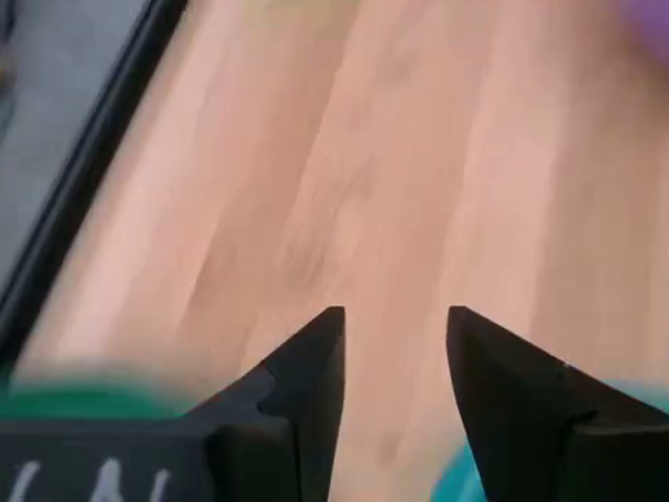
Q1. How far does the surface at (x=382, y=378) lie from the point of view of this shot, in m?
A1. 0.222 m

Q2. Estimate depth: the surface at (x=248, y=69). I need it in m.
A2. 0.338 m

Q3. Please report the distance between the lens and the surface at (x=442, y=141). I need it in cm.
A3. 25.9 cm

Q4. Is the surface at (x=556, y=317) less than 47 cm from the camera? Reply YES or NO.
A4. YES

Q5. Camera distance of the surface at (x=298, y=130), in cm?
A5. 30.0 cm

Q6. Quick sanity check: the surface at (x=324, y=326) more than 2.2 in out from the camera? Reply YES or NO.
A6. YES

